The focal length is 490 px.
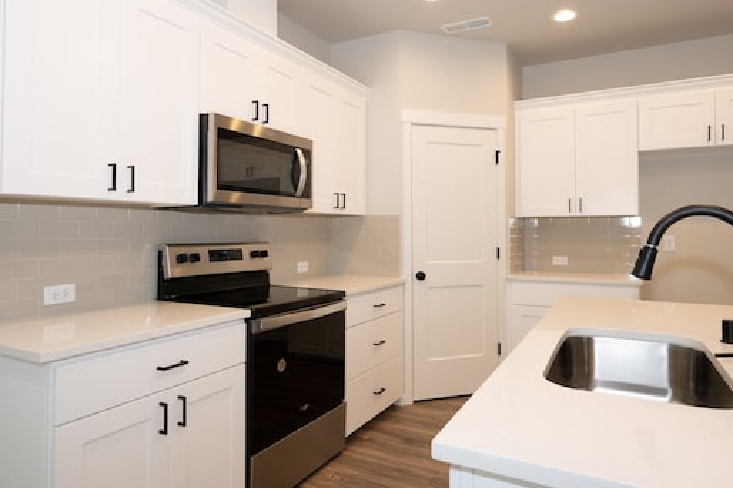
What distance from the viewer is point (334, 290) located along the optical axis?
2.69 metres

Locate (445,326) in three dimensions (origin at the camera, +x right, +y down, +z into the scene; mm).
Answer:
(595, 610, 3675)

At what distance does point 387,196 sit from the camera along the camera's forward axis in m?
3.59

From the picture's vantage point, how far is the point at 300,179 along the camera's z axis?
2.67 metres

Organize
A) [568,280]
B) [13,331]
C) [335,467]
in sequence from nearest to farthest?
[13,331]
[335,467]
[568,280]

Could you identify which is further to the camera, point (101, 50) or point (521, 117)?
point (521, 117)

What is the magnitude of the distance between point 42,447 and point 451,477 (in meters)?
1.26

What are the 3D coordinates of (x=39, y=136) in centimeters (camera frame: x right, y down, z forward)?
(-108, -36, 162)

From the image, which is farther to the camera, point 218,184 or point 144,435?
point 218,184

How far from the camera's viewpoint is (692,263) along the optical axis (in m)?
3.81

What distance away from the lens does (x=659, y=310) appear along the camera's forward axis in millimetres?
1941

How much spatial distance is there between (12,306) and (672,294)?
426 centimetres

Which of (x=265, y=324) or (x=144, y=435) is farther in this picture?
(x=265, y=324)

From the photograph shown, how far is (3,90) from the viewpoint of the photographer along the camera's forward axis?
60.2 inches

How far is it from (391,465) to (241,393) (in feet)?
3.40

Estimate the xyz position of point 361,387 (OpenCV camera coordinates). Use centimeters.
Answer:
(-3, 86, 300)

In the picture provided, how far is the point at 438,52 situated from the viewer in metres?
3.63

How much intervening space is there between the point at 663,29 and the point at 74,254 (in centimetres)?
407

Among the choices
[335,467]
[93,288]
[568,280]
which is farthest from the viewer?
[568,280]

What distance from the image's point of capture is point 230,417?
6.61 ft

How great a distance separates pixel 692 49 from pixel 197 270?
4.01 meters

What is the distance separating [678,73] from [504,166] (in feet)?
5.24

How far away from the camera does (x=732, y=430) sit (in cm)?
83
